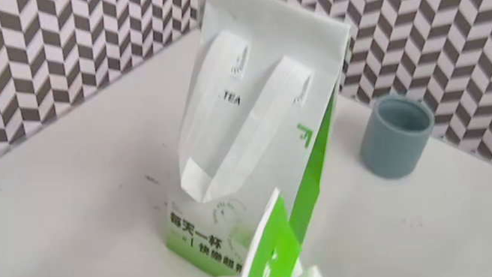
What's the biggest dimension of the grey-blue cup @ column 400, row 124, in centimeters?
approx. 10 cm

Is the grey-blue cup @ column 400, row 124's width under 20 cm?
yes

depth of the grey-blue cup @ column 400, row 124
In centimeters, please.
approx. 64 cm

